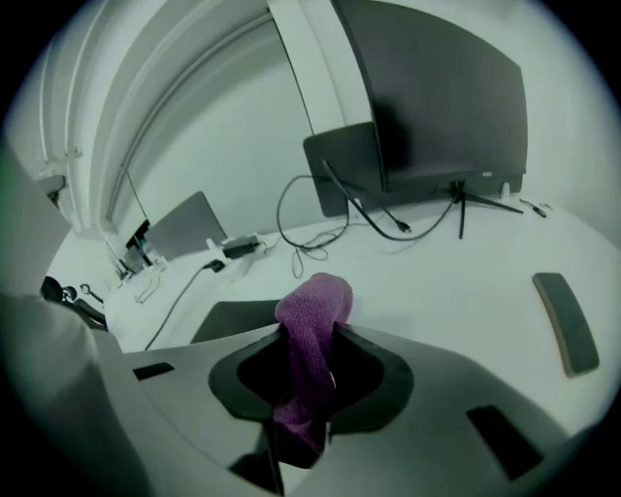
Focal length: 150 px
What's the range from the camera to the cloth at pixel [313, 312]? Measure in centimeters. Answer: ~9.6 cm
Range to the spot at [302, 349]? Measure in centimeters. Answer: ~8.2 cm
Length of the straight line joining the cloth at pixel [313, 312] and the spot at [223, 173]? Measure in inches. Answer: ~34.5 in
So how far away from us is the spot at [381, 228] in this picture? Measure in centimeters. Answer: ~34.7 cm
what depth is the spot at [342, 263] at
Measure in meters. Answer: ~0.284 m
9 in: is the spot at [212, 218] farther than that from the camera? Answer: yep
